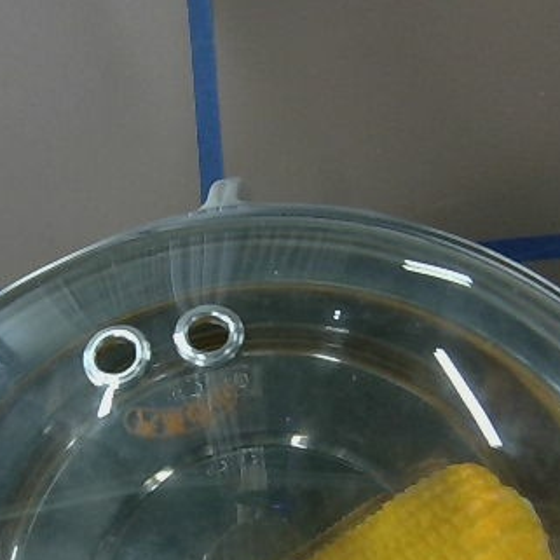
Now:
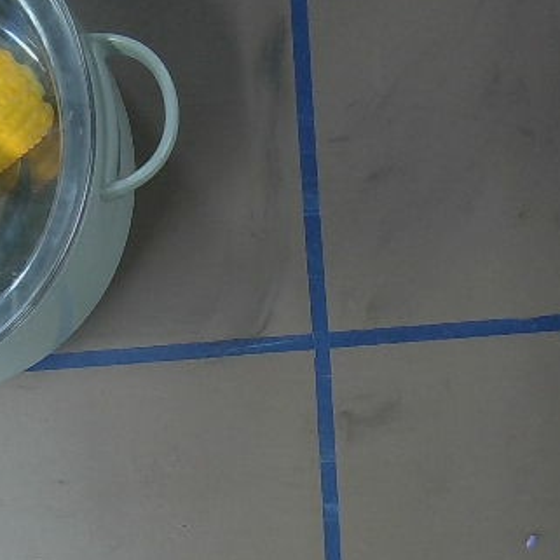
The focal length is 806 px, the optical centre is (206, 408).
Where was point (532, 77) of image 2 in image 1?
out of view
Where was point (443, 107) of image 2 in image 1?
out of view
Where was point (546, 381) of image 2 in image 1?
out of view
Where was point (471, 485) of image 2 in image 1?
out of view
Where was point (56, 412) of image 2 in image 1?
out of view
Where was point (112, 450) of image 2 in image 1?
out of view
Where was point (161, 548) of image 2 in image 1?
out of view
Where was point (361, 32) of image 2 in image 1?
out of view
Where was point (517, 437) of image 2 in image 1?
out of view
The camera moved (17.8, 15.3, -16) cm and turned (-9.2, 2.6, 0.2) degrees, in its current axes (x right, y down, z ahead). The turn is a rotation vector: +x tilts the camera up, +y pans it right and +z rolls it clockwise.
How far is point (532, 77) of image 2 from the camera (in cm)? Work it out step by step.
Same point in image 1: out of view, so can't triangulate
Depth by eye ≈ 47.3 cm
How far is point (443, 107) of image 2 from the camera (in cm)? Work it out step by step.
Same point in image 1: out of view, so can't triangulate
Depth by eye ≈ 47.7 cm
